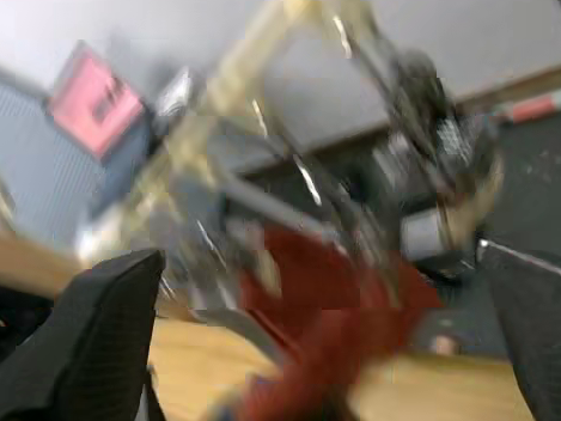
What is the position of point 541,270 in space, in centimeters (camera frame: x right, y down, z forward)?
(4.5, 1.0, 8.0)

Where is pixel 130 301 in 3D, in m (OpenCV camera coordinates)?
(-0.026, 0.016, 0.082)

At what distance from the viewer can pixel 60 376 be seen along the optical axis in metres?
0.062

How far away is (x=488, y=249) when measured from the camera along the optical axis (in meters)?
0.100

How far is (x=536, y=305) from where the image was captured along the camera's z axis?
0.264ft

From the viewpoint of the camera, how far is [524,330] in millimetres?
85

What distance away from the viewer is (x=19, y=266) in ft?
1.416

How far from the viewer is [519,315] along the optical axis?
0.283ft

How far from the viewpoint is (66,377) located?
6.2 centimetres

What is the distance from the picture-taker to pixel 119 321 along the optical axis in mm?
76

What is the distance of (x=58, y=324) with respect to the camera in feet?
0.225
